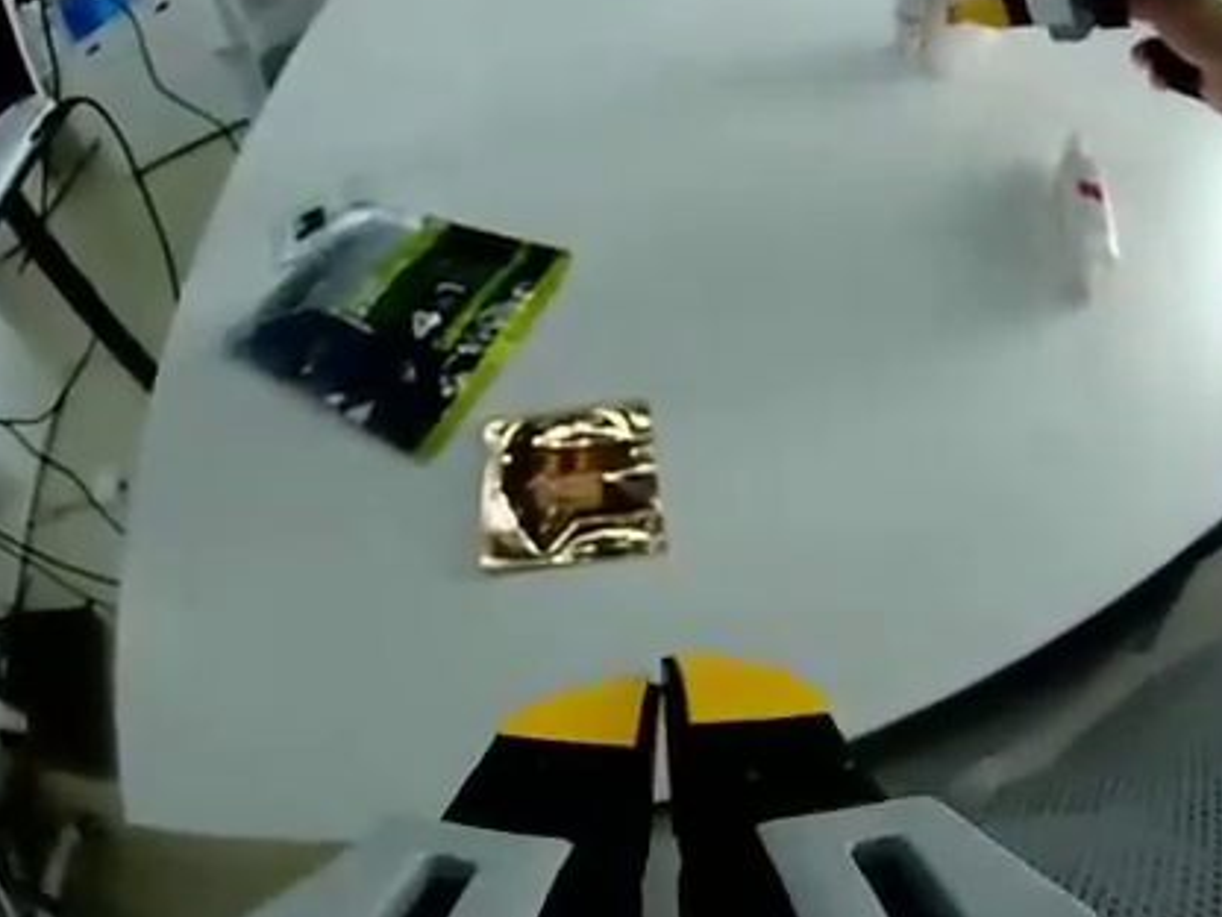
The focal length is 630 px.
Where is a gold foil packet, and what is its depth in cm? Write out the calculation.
Position in the image: (568, 492)
Edge pixels: (484, 498), (656, 476)
Apparent size = sqrt((656 - 484)^2 + (498 - 476)^2) = 173 px
Physical size ≈ 6.3 cm
Depth = focal length * physical size / apparent size = 630 * 6.3 / 173 = 22.9 cm
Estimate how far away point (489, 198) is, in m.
0.321
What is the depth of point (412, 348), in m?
0.258
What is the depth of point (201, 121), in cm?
195.5
